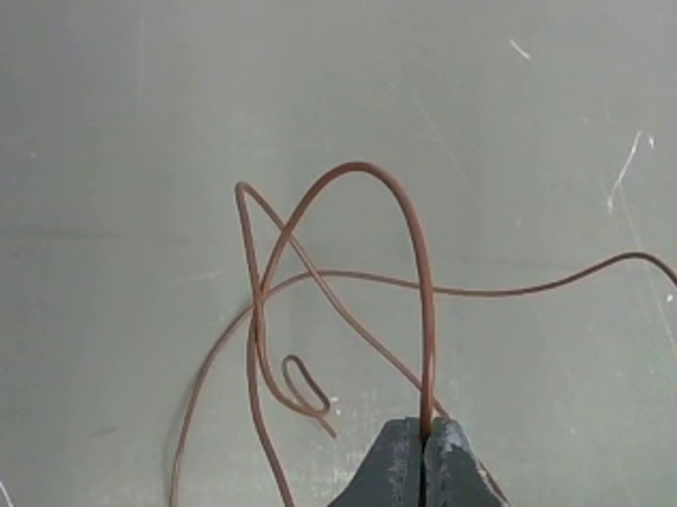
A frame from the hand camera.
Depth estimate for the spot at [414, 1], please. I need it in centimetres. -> It's about 33.7 centimetres away.
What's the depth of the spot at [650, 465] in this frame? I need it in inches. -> The camera is 14.4 inches from the spot at [650, 465].
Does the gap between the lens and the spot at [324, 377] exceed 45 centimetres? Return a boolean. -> False
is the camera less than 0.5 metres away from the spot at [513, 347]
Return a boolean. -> True
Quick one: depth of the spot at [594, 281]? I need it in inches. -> Looks like 14.2 inches.
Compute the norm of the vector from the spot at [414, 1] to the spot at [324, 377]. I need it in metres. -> I'd say 0.151 metres.
